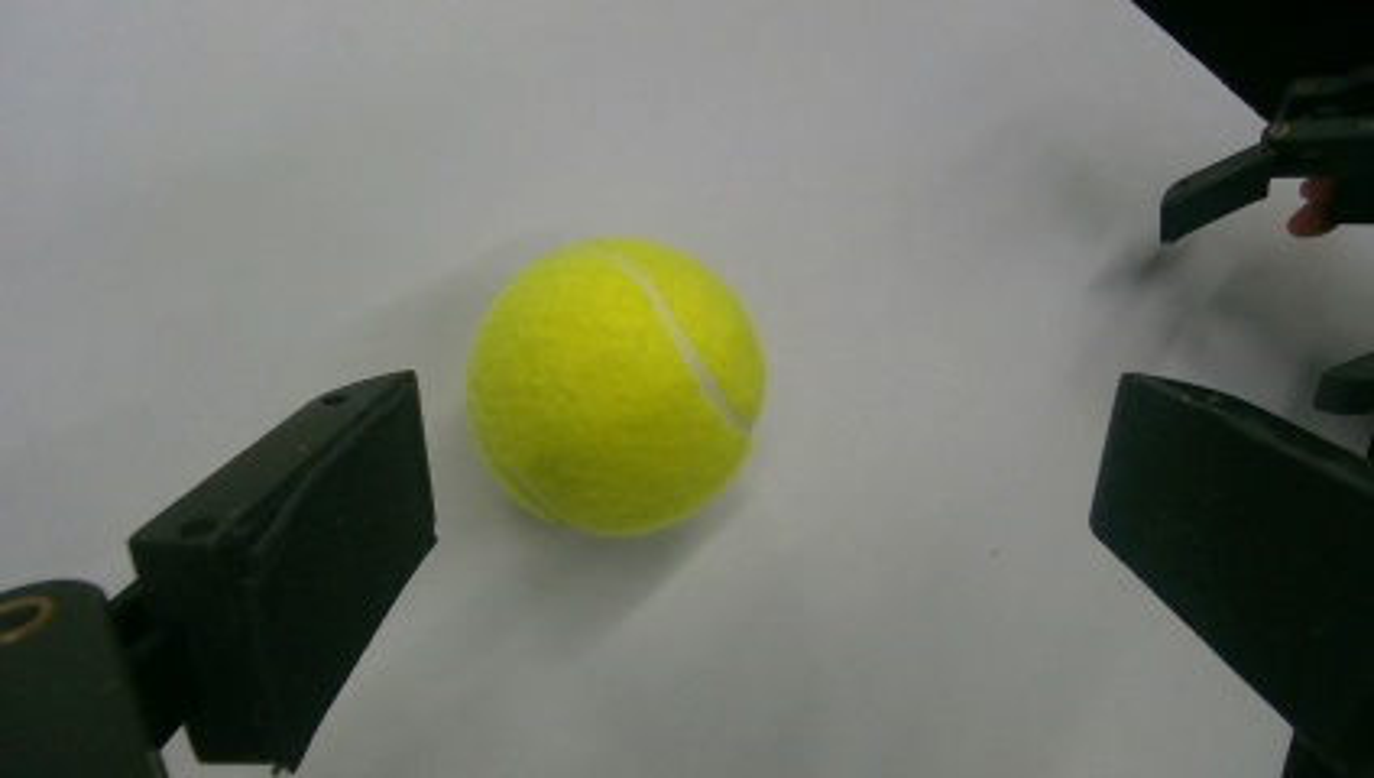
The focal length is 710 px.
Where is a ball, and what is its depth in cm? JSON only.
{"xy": [617, 358], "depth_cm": 13.2}
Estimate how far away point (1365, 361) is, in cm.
20.5
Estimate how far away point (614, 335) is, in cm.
13.3
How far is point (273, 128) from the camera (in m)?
0.198
